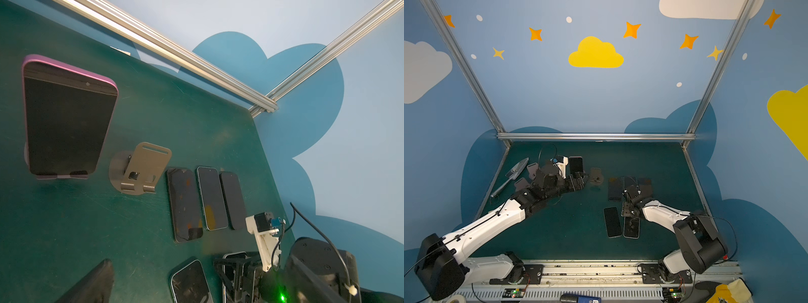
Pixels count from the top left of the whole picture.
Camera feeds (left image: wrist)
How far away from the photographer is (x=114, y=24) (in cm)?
35.7

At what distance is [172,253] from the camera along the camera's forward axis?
0.984ft

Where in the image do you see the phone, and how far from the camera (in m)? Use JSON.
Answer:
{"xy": [65, 123], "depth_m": 0.172}

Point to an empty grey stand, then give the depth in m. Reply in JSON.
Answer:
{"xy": [141, 168], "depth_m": 0.259}

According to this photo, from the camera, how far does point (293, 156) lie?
67.3 centimetres

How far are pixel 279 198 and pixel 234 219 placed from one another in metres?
0.293

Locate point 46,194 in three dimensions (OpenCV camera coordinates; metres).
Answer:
(-0.216, 0.056, 0.227)

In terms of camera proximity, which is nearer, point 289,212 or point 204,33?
point 204,33

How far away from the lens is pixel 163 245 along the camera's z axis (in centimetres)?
29.7

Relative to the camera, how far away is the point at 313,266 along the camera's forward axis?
208 millimetres

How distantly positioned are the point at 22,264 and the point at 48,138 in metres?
0.147

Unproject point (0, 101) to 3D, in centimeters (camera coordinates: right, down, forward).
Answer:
(-28.6, -6.7, 24.5)

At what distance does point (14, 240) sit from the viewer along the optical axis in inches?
7.47

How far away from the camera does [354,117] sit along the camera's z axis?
55.8cm

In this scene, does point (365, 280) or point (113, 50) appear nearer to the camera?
point (113, 50)

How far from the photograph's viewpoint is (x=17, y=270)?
181mm

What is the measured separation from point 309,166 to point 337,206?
149 millimetres

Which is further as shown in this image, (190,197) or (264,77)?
(264,77)

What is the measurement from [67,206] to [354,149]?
2.450 feet
